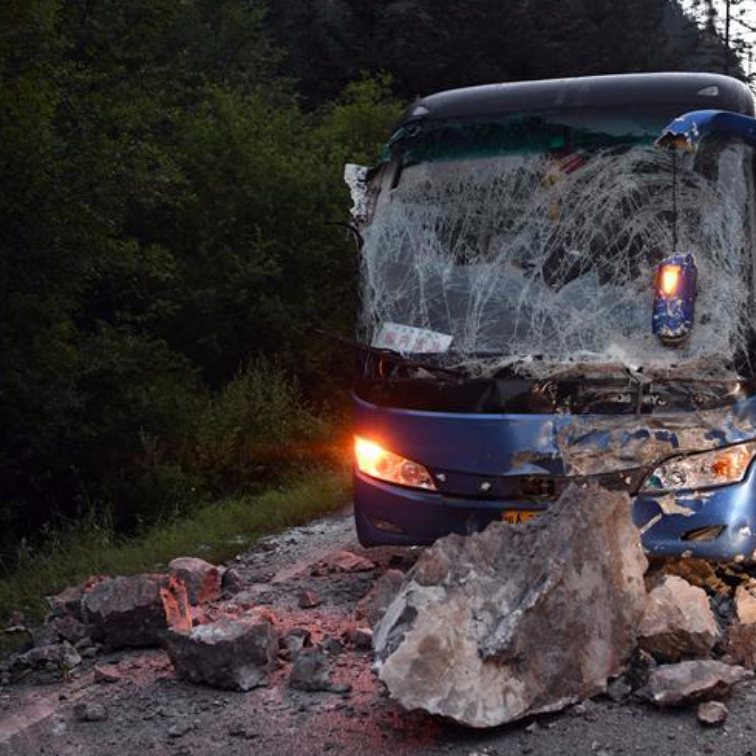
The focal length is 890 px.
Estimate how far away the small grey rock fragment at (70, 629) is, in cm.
455.9
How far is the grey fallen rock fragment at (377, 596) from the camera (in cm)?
473.0
